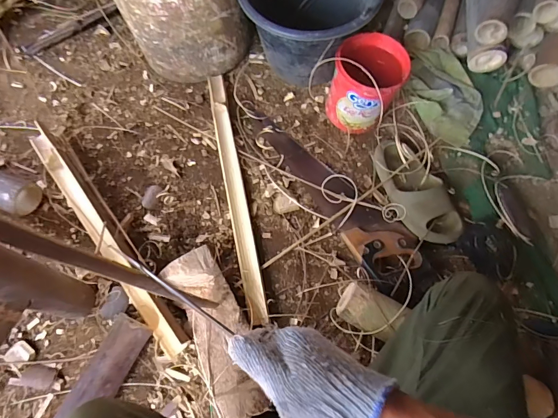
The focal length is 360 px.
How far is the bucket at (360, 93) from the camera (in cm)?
76.5
